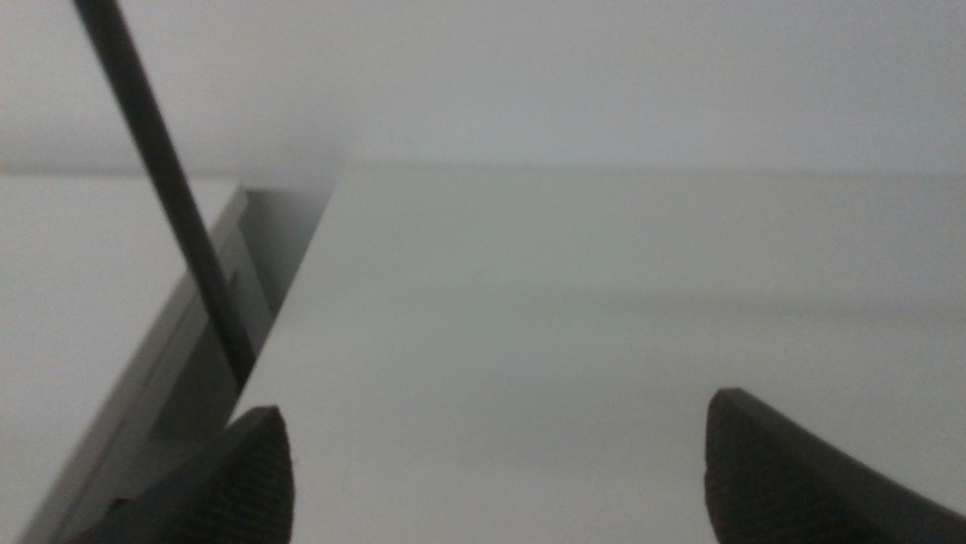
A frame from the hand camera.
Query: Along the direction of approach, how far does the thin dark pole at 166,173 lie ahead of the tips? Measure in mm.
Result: The forward offset of the thin dark pole at 166,173 from the gripper's fingertips along the approach axis is 269 mm.
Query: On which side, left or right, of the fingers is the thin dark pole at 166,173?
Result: The thin dark pole at 166,173 is positioned to the gripper's left.
